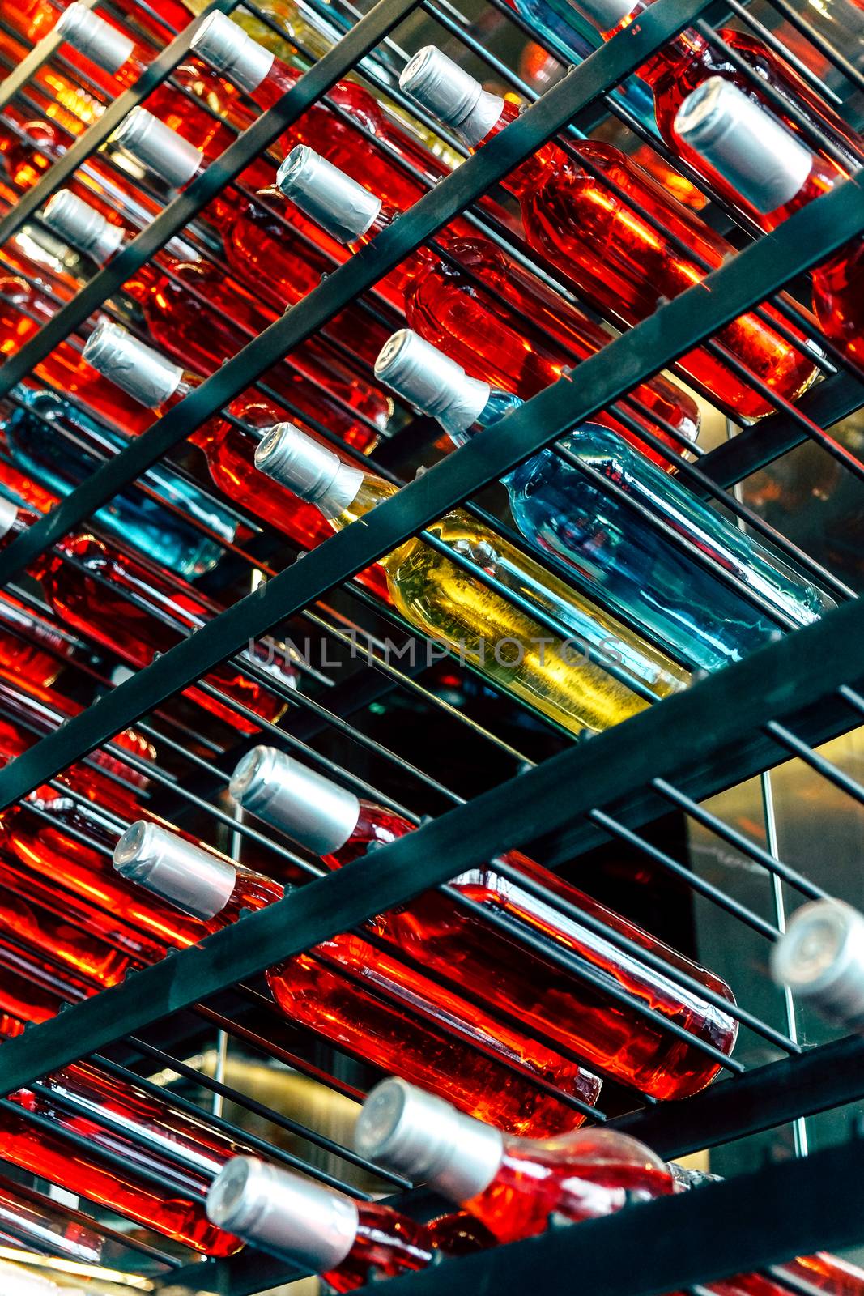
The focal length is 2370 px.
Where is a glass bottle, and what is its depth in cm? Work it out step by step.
Pixel: (503, 952)
Endpoints: (235, 770), (717, 1066)
Apparent size = √((717 - 235)² + (1066 - 770)²) = 566 px
Physical size ≈ 29.2 cm
Depth = focal length × physical size / apparent size = 2370 × 29.2 / 566 = 122.3 cm
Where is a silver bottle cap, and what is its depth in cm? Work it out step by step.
Pixel: (283, 1212)
Endpoints: (213, 1181), (352, 1243)
Apparent size = √((352 - 213)² + (1243 - 1181)²) = 152 px
Physical size ≈ 6.4 cm
Depth = focal length × physical size / apparent size = 2370 × 6.4 / 152 = 99.8 cm
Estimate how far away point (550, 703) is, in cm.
127.0
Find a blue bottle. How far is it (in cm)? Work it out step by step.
Pixel: (613, 524)
Endpoints: (384, 349), (772, 637)
Apparent size = √((772 - 384)² + (637 - 349)²) = 483 px
Physical size ≈ 25.2 cm
Depth = focal length × physical size / apparent size = 2370 × 25.2 / 483 = 123.7 cm
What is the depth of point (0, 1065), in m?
1.223
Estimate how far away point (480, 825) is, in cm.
106.6
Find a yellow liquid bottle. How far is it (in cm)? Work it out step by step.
Pixel: (481, 606)
Endpoints: (259, 442), (644, 706)
Apparent size = √((644 - 259)² + (706 - 442)²) = 467 px
Physical size ≈ 25.0 cm
Depth = focal length × physical size / apparent size = 2370 × 25.0 / 467 = 126.9 cm
